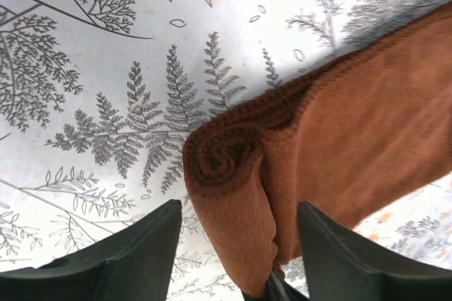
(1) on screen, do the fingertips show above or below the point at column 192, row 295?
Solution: Above
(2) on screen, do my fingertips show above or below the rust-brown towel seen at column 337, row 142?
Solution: Below
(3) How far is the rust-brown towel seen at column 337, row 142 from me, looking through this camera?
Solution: 8.0 in
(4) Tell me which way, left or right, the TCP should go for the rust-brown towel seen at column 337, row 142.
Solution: Right
